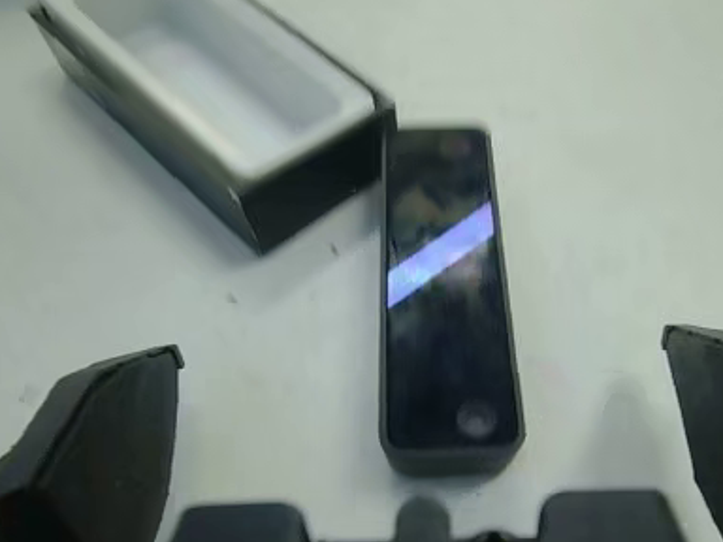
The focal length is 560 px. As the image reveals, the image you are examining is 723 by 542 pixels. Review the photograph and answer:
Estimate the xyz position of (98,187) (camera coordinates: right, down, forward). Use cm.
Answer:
(-7.0, -2.1, 16.9)

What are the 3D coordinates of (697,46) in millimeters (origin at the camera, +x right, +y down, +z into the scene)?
(112, -75, 189)

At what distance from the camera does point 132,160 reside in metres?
0.174

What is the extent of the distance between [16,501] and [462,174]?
4.29 inches

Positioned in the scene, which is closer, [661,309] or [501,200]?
[661,309]

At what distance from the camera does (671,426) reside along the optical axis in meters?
0.109

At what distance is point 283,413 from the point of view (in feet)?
0.393

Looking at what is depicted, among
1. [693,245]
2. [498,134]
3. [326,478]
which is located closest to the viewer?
[326,478]

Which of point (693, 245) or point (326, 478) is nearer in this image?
point (326, 478)

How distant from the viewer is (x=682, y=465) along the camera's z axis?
103mm

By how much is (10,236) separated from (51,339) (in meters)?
0.038

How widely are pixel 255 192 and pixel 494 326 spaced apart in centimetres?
6.3

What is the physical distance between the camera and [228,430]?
0.390 ft

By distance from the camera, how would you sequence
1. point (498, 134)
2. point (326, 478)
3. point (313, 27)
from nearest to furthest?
point (326, 478) < point (498, 134) < point (313, 27)

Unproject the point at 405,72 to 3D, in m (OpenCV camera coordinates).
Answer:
(0.015, -0.062, 0.190)

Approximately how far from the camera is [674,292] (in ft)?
0.426

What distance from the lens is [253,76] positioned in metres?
0.176

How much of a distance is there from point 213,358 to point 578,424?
0.271 feet

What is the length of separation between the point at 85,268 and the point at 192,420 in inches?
2.12

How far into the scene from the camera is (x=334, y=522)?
0.104 meters

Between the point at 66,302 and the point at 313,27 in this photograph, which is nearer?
the point at 66,302

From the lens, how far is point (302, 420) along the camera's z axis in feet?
0.388

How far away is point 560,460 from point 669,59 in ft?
0.480
